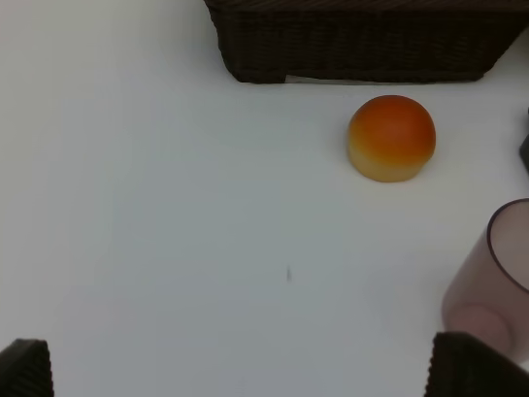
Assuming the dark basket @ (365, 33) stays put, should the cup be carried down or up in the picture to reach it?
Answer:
up
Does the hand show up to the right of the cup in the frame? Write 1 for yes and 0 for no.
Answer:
0
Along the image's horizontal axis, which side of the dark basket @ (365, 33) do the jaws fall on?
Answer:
left
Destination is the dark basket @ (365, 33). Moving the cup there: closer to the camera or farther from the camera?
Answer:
farther
